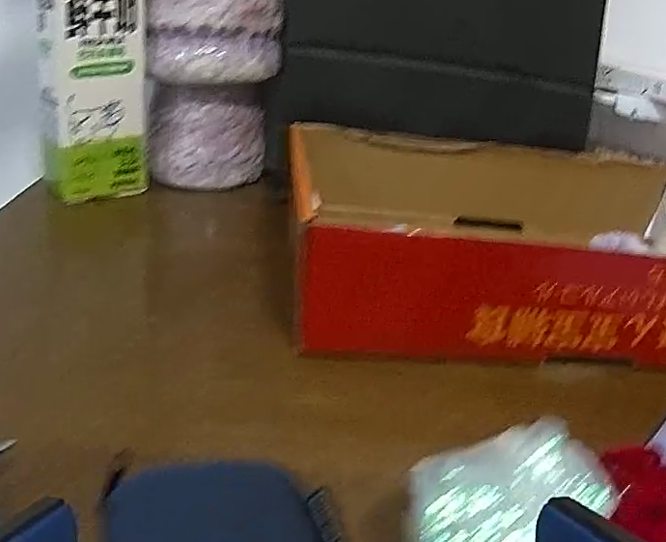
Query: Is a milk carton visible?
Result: Yes.
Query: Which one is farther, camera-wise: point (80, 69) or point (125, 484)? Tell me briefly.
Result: Point (80, 69).
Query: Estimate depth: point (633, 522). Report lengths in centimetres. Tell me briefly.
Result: Roughly 22.7 centimeters.
